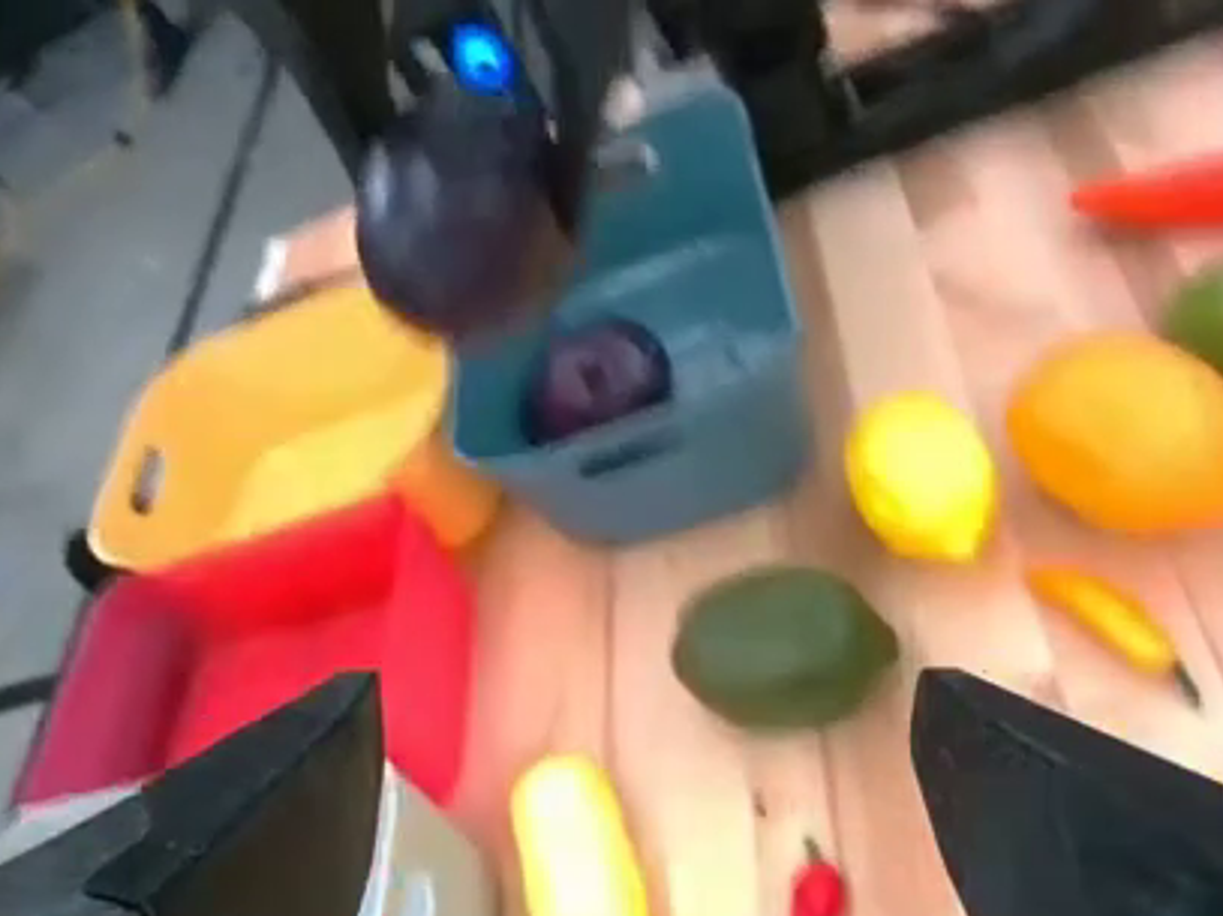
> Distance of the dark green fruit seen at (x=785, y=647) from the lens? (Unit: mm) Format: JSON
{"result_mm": 319}
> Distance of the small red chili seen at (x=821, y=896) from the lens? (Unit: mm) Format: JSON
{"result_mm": 297}
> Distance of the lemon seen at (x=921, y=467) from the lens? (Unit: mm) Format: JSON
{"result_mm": 333}
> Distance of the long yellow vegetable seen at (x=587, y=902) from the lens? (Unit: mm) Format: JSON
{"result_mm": 305}
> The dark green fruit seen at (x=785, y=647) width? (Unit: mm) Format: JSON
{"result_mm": 61}
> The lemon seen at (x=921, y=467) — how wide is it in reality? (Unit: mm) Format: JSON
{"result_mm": 48}
